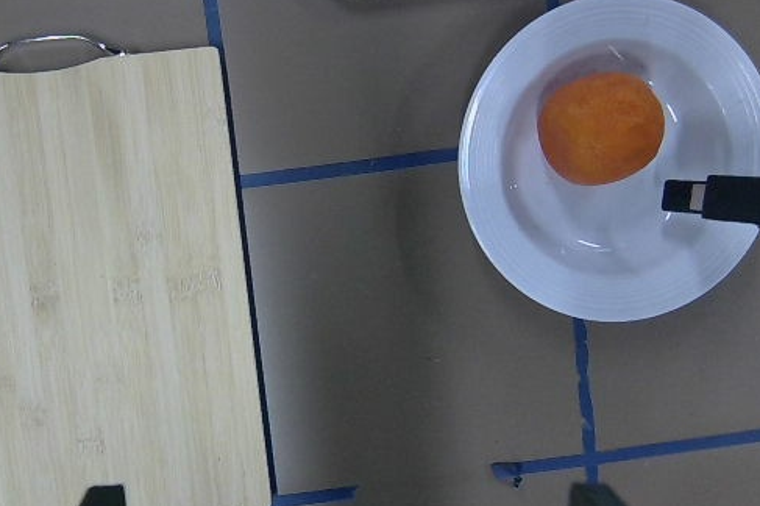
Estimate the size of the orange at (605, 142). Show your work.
True size ~ 7.0 cm
Opposite edges: (584, 77), (618, 179)
Size in the image = sqrt((618 - 584)**2 + (179 - 77)**2) = 108 px
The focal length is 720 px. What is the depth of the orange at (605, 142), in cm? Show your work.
Depth = focal length * true size / size in the image = 720 * 7.0 / 108 = 46.7 cm
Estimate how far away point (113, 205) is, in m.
0.507
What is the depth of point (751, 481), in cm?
54.7
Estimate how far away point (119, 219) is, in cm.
50.8
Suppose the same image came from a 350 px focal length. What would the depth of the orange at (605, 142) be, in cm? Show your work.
Depth = focal length * true size / size in the image = 350 * 7.0 / 108 = 22.7 cm
